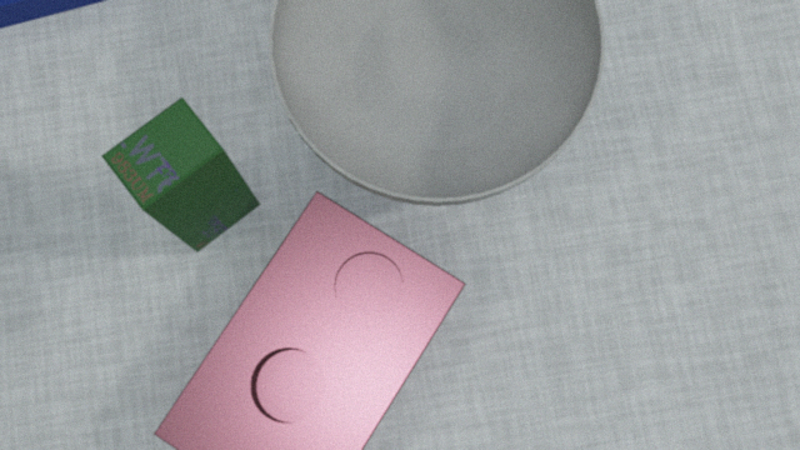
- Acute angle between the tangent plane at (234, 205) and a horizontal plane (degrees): 90 deg
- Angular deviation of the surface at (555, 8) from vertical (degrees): 43 deg
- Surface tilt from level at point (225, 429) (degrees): 0 deg
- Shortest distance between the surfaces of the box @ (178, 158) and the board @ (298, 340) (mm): 17 mm
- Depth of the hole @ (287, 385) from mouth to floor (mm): 13 mm
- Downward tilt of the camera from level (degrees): 79 deg
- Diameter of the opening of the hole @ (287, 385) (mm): 24 mm
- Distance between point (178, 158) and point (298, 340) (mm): 75 mm
